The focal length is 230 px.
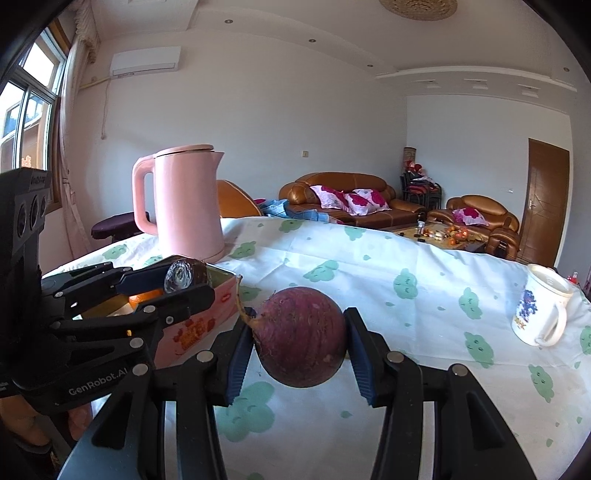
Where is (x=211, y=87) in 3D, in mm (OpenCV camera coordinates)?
(-989, -1890, 1914)

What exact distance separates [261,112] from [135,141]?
1.520 m

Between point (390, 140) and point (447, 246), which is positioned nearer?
point (447, 246)

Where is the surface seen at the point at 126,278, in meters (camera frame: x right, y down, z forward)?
(-0.123, 0.017, 0.128)

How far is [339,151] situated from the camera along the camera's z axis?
3141 mm

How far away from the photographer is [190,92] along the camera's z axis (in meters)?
1.813

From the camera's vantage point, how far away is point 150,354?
8.1cm

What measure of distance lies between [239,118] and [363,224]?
189.9 centimetres

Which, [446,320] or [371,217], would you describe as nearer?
[446,320]

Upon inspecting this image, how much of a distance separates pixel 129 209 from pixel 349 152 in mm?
3133

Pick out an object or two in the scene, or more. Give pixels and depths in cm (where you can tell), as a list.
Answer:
- desk (424, 314): 27.8 cm
- tin box (207, 314)
- pink kettle (188, 203): 36.5 cm
- purple round fruit (301, 334): 8.9 cm
- mug (543, 306)

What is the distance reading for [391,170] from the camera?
152.23 inches

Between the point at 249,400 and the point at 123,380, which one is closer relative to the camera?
the point at 123,380

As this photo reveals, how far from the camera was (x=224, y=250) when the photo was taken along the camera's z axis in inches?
18.21

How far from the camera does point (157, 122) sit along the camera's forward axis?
5.763 ft

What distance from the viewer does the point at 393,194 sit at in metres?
3.548

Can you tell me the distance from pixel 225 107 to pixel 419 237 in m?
2.435

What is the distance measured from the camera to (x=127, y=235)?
154.8 centimetres
